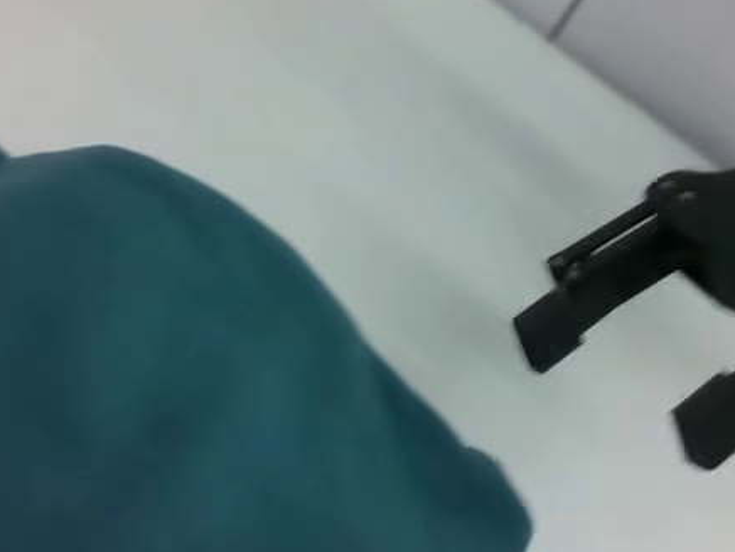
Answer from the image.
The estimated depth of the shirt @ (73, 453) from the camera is 0.256 m.
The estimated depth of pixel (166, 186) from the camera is 0.327 m.
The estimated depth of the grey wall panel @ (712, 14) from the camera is 0.683 m.
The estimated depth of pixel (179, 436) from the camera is 0.270 m.
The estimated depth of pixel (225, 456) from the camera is 0.272 m.
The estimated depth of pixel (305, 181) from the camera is 0.480 m.
